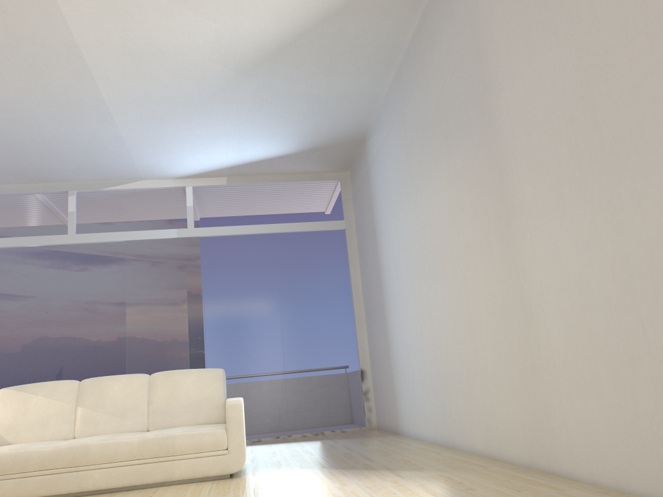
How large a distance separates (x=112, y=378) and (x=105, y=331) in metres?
8.51

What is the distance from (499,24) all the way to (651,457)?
2502 millimetres

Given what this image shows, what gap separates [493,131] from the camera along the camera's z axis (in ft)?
12.0

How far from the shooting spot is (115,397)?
4.80 m

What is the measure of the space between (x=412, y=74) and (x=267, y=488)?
364 cm

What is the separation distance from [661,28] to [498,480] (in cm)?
234

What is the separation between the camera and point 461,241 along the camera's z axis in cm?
427

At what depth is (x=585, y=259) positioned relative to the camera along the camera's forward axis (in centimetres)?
276

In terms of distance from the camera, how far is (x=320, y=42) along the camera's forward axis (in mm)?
5142

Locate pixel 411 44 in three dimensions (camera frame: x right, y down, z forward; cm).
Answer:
(72, -184, 517)

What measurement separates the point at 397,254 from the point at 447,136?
72.4 inches

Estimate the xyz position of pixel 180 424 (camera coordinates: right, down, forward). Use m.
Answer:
(-1.25, 1.46, 4.76)

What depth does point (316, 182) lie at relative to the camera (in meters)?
8.32

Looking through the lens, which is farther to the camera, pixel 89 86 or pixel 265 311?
pixel 265 311

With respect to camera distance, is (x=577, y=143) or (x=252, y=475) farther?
(x=252, y=475)

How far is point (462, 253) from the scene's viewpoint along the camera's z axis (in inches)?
168

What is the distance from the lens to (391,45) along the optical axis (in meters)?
5.30

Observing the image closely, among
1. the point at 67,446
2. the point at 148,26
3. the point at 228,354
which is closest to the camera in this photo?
the point at 67,446

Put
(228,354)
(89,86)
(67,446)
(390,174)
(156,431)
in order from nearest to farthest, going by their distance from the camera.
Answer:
1. (67,446)
2. (156,431)
3. (89,86)
4. (390,174)
5. (228,354)

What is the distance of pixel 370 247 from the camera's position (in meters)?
7.28

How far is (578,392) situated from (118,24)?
4.27 m

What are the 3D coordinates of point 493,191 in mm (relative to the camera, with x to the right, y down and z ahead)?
(1043, -370, 3707)

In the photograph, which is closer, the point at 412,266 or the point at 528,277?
the point at 528,277
